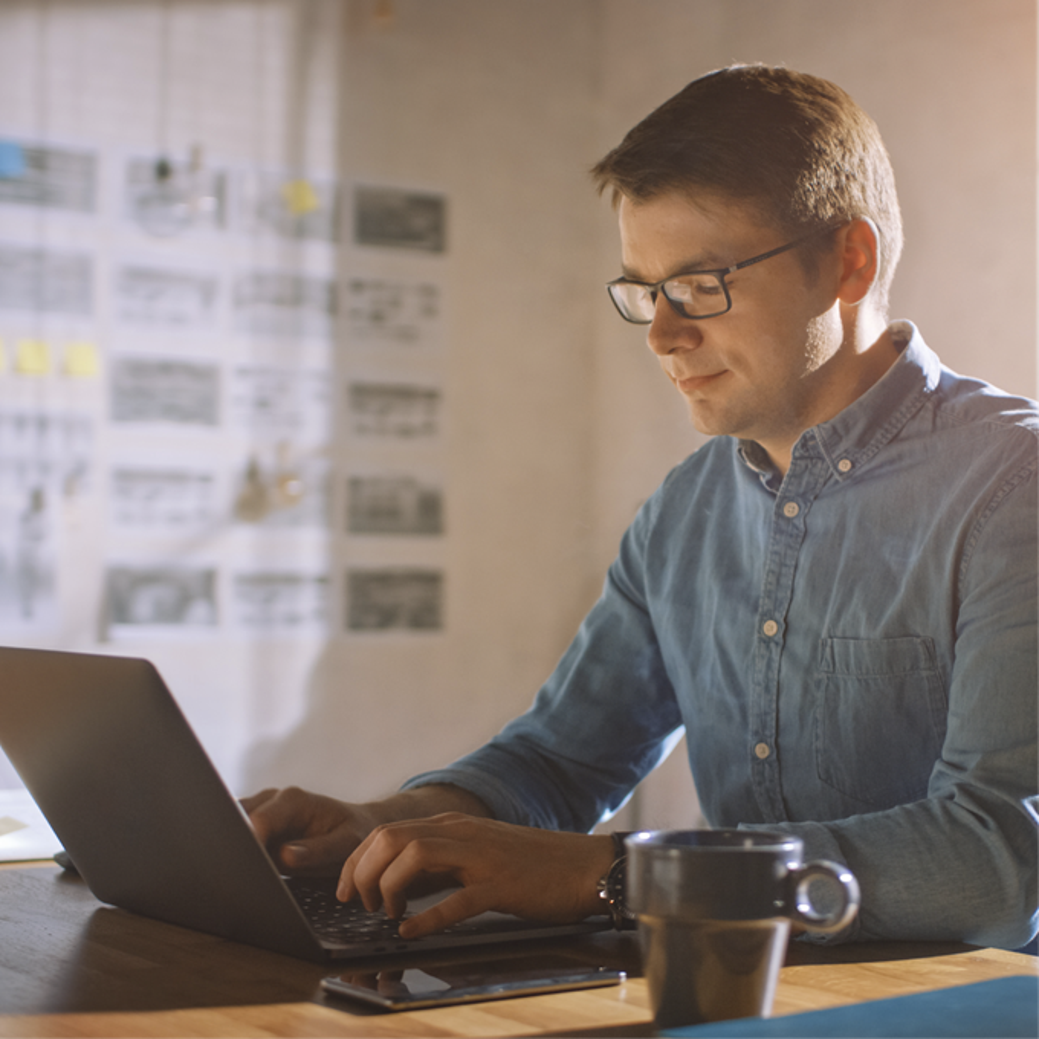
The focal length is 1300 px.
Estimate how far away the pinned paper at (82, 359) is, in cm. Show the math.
Edge pixels: (63, 359), (98, 359)
True size: about 8.6 cm
Apparent size = 98 - 63 = 35 px
Distance from the camera = focal length * true size / apparent size = 1300 * 8.6 / 35 = 319.4 cm
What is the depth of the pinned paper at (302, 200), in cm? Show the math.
Edge pixels: (293, 179), (306, 214)
True size: about 9.9 cm
Apparent size = sqrt((306 - 293)^2 + (214 - 179)^2) = 37 px
Distance from the camera = focal length * true size / apparent size = 1300 * 9.9 / 37 = 347.8 cm
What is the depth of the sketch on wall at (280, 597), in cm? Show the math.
Edge pixels: (234, 601), (328, 601)
True size: about 24.4 cm
Apparent size = 328 - 234 = 94 px
Distance from the camera = focal length * true size / apparent size = 1300 * 24.4 / 94 = 337.4 cm
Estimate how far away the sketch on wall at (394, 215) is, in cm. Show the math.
Edge pixels: (354, 214), (445, 224)
True size: about 25.0 cm
Apparent size = sqrt((445 - 354)^2 + (224 - 214)^2) = 92 px
Distance from the camera = focal length * true size / apparent size = 1300 * 25.0 / 92 = 353.3 cm
